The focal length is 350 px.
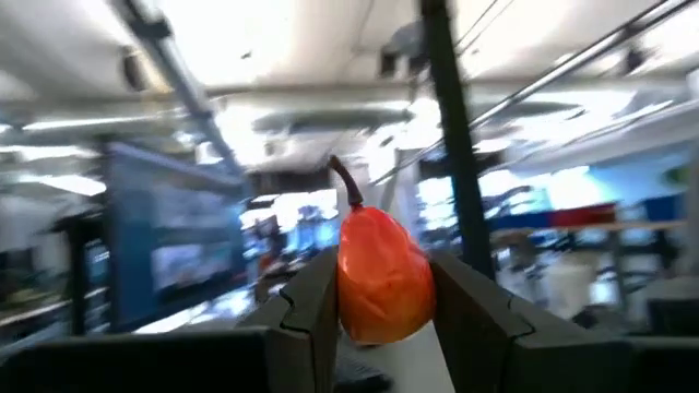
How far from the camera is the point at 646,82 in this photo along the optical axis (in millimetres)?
3734

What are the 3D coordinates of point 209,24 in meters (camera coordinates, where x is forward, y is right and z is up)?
(2.668, -1.087, 1.338)

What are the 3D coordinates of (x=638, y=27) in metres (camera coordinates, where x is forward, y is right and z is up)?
(3.061, 2.504, 1.510)

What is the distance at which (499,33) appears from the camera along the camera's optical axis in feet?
9.97

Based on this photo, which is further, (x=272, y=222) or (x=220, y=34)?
(x=272, y=222)

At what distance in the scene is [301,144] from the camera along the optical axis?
4.70 meters

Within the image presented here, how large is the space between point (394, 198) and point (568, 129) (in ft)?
7.49

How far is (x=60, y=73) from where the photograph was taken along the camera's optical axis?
2.99m

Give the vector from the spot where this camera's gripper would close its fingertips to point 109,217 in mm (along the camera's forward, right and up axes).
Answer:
(658, -541, -19)

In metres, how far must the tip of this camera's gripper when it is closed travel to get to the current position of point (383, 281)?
0.03

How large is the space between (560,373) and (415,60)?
3.69 meters

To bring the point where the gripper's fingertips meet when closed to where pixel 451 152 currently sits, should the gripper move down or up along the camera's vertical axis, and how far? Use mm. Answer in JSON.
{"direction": "up", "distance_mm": 74}

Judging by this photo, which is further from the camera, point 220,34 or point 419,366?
point 220,34

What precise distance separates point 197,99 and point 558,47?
3.42 metres

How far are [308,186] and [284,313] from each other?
4765 mm

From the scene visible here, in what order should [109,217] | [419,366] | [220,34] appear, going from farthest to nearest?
[220,34], [419,366], [109,217]

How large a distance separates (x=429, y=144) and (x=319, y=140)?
144.6cm

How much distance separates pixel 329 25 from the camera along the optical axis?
9.300ft

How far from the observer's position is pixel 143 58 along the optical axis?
9.740 feet

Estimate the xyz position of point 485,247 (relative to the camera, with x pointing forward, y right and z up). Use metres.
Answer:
(0.396, 0.150, -0.053)

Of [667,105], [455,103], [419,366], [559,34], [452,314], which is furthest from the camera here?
[667,105]

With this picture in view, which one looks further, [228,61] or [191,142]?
[191,142]

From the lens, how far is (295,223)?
15.249 feet

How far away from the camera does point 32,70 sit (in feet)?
9.53

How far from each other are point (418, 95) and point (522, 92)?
3.650 ft

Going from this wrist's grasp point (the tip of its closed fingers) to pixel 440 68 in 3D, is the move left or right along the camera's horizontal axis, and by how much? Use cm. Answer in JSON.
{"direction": "right", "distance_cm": 9.4}

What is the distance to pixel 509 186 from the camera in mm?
4761
